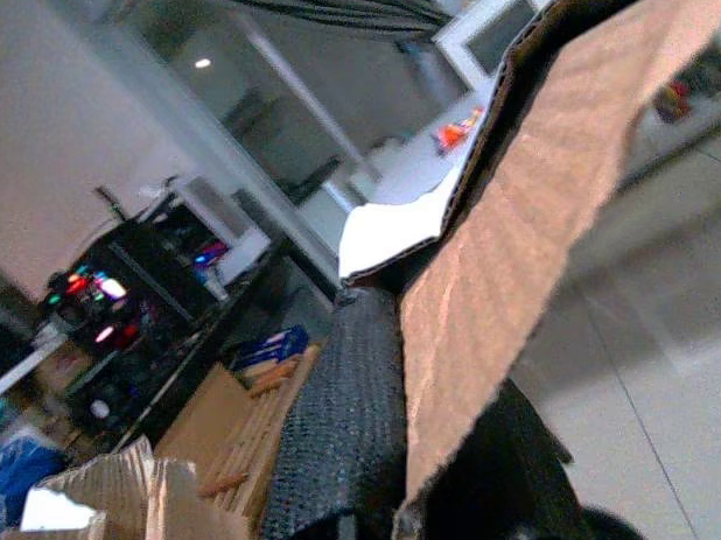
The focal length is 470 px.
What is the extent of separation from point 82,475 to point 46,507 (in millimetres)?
18

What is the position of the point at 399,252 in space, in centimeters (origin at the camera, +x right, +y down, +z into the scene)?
(0.7, -0.3, 8.7)

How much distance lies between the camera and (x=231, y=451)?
48.62 inches

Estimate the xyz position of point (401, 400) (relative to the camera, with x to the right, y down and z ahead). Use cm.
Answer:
(0.5, 1.7, 6.2)

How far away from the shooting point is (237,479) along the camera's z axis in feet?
3.400

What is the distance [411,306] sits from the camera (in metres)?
0.076

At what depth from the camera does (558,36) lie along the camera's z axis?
6.7 cm

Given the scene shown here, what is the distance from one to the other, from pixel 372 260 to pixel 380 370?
32mm

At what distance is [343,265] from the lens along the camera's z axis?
10.3 cm

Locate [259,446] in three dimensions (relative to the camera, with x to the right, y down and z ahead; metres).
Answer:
(-0.241, 0.421, 1.134)

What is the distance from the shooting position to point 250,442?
1.193m

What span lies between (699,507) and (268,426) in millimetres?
905

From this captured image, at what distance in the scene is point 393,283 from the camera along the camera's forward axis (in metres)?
0.090

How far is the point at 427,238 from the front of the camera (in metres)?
0.081

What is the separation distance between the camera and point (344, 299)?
89mm
